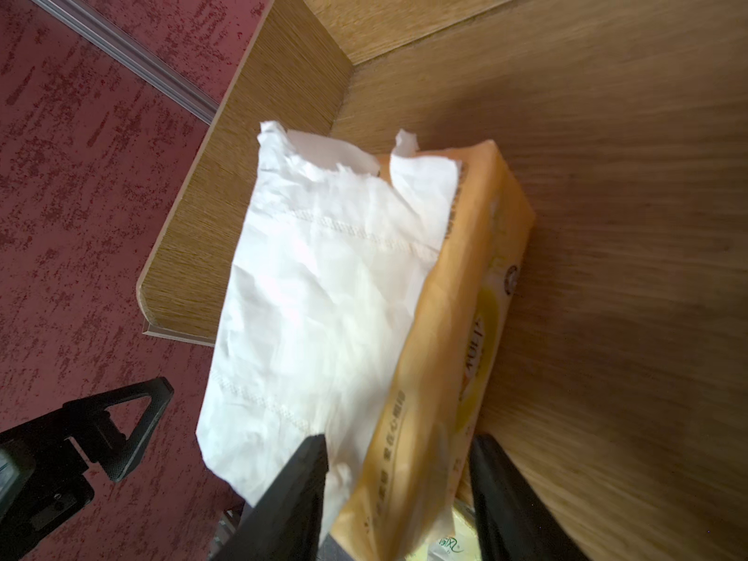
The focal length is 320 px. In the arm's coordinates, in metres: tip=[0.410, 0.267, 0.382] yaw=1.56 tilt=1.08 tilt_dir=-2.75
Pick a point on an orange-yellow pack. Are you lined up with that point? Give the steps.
Orange-yellow pack: at (397, 511)
Where the gripper would land if lowered vertically: (395, 454)
Error right in the image ≈ -0.001 m
Error up in the image ≈ -0.014 m
Image right, in the arm's axes = (cos(yaw), sin(yaw)) = (cos(1.56), sin(1.56)) = (0.011, 1.000)
Image up, in the arm's axes = (-sin(yaw), cos(yaw)) = (-1.000, 0.011)
Move = error right × image right + error up × image up = -0.001 × (0.011, 1.000) + (-0.014) × (-1.000, 0.011) = (0.014, -0.001) m
Target = tip + move = (0.410, 0.267) + (0.014, -0.001) = (0.424, 0.266) m
Distance to move = √(0.014² + (-0.001)²) = 0.014 m
Lined up (within 0.02 m)? 0.014 < 0.02, so yes
